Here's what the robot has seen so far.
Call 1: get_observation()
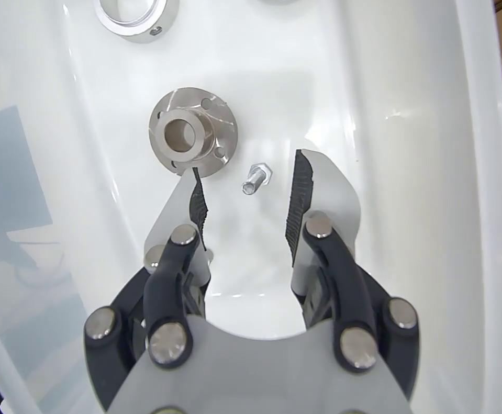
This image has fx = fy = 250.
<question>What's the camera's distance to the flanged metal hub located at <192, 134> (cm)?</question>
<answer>14 cm</answer>
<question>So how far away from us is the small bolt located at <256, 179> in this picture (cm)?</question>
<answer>16 cm</answer>
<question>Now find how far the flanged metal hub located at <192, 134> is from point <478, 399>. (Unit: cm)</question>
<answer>17 cm</answer>
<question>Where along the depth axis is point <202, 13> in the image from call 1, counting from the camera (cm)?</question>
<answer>14 cm</answer>
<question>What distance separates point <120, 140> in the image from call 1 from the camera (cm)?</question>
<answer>18 cm</answer>
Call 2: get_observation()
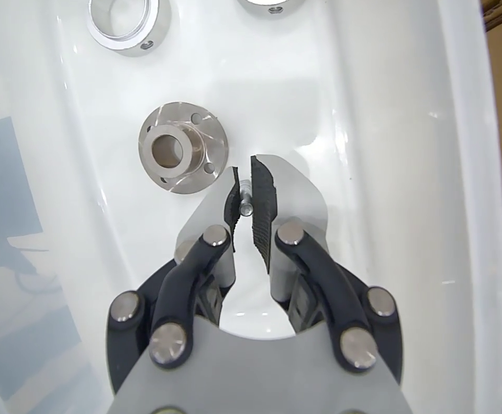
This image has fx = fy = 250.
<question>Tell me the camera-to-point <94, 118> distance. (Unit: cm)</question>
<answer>17 cm</answer>
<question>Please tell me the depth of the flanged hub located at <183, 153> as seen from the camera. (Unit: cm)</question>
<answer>14 cm</answer>
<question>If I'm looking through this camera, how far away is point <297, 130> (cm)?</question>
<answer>15 cm</answer>
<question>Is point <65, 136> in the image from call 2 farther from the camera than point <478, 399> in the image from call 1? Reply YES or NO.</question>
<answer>YES</answer>
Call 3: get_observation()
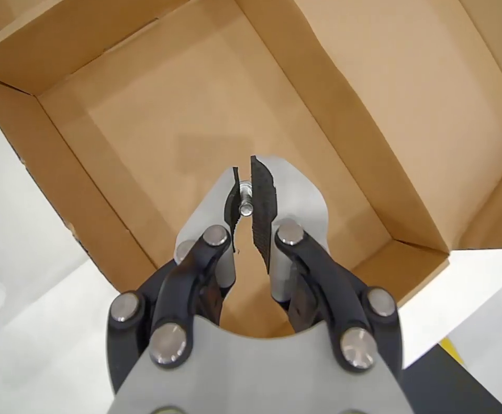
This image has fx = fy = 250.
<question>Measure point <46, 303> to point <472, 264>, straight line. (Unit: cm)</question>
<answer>45 cm</answer>
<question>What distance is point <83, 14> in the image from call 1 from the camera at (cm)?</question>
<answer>15 cm</answer>
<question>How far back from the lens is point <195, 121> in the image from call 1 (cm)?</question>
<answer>14 cm</answer>
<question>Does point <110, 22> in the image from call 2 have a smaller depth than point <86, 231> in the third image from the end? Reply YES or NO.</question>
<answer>YES</answer>
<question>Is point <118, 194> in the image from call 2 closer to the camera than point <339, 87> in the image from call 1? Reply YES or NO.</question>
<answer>NO</answer>
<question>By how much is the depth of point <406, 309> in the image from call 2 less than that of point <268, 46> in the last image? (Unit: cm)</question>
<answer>5 cm</answer>
